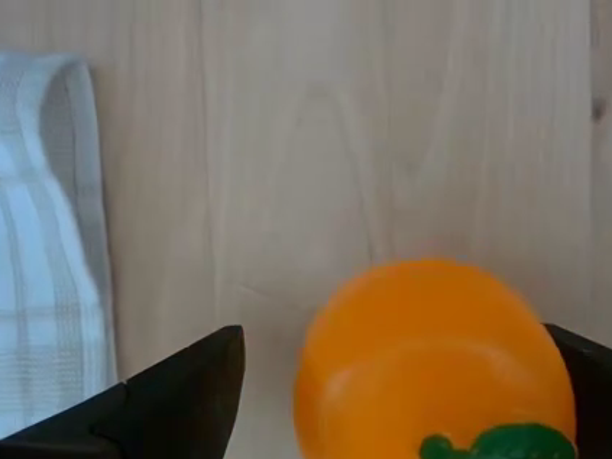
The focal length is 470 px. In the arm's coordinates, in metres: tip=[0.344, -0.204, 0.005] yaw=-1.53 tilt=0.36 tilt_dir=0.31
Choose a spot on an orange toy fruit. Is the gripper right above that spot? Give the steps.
Orange toy fruit: pixel (433, 390)
Spot straight below the gripper: (375, 347)
Gap right in the image ≈ 0.008 m
Gap up in the image ≈ 0.002 m
Image right, in the arm's axes = (cos(yaw), sin(yaw)) = (cos(-1.53), sin(-1.53)) = (0.041, -0.999)
Image up, in the arm's axes = (-sin(yaw), cos(yaw)) = (0.999, 0.041)
Move = gap right * image right + gap up * image up = 0.008 * (0.041, -0.999) + 0.002 * (0.999, 0.041) = (0.002, -0.008) m
Target = tip + move = (0.344, -0.204) + (0.002, -0.008) = (0.346, -0.212) m
Distance to move = sqrt(0.002^2 + (-0.008)^2) = 0.008 m
Lined up (within 0.02 m)? 0.008 < 0.02, so yes
